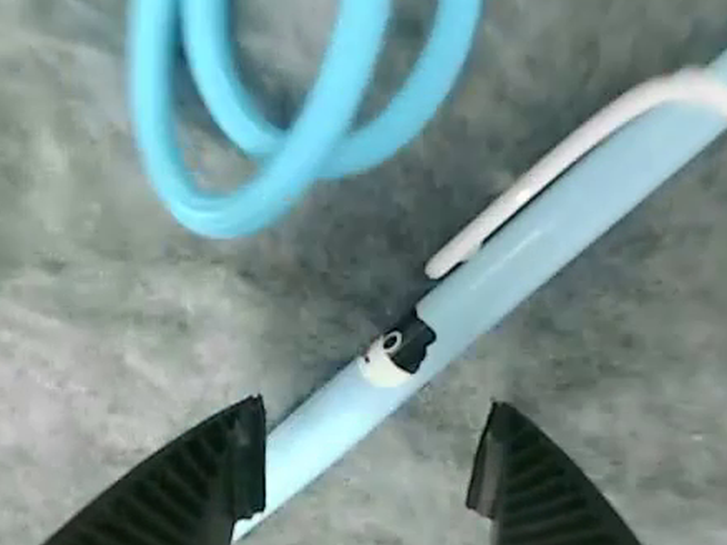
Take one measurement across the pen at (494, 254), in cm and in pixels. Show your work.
Physical size ≈ 1.5 cm
Endpoints: (470, 225), (529, 295)
Apparent size = √((529 - 470)² + (295 - 225)²) = 92 px
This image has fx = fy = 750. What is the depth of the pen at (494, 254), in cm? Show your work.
Distance = focal length × physical size / apparent size = 750 × 1.5 / 92 = 12.2 cm
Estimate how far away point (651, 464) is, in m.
0.14
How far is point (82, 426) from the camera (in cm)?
13.9
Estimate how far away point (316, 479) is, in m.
0.14
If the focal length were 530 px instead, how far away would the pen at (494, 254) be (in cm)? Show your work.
Distance = focal length × physical size / apparent size = 530 × 1.5 / 92 = 8.6 cm
